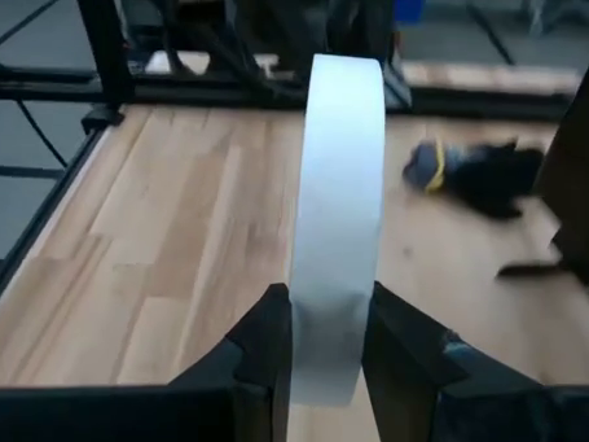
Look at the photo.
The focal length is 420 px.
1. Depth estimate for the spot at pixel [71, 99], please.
63.2 centimetres
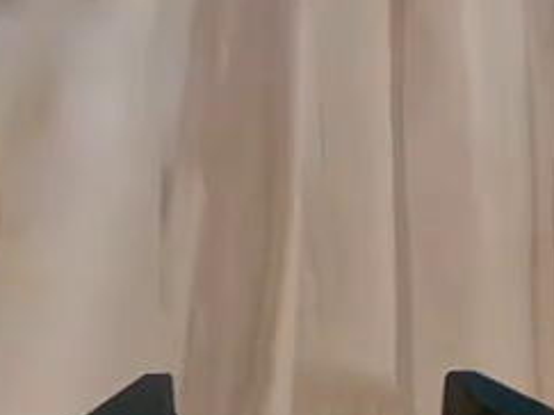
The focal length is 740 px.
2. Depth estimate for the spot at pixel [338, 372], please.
29.7 centimetres
